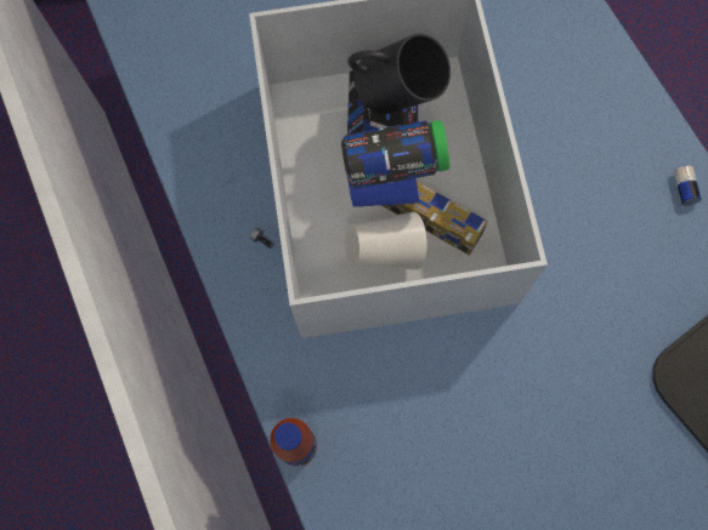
<question>is the battery at x=687, y=186 nearer to camera compared to the jar at x=395, y=153
Yes or no?</question>
<answer>no</answer>
<question>What's the 3D distance the battery at x=687, y=186 to the mug at x=415, y=70? Answer in a sentence.</question>
<answer>I get 41.2 centimetres.</answer>
<question>Along the viewing direction, how far away is the surface at x=298, y=130? Answer in a sentence.</question>
<answer>I'd estimate 114.8 centimetres.</answer>
<question>Report the point-to-point distance between the jar at x=395, y=153 and the cup at x=388, y=243. Tell me briefly.</question>
<answer>About 12.8 centimetres apart.</answer>
<question>I'd like the distance from the camera to the surface at x=457, y=175. Tell me briefly.</question>
<answer>112.1 centimetres from the camera.</answer>
<question>The surface at x=598, y=412 is how far from the camera? Tell me briefly.</question>
<answer>Approximately 101.6 centimetres.</answer>
<question>Figure out whether the surface at x=7, y=127 or the cup at x=388, y=243 is nearer the camera. Tell me briefly.</question>
<answer>Should be the cup at x=388, y=243.</answer>
